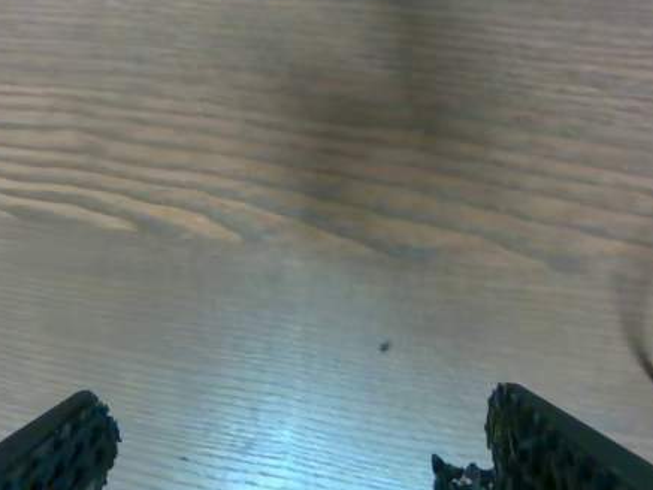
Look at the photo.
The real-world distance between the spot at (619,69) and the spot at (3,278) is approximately 0.355 meters.
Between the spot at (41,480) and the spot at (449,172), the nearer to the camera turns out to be the spot at (41,480).
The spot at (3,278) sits 0.266 meters from the camera.
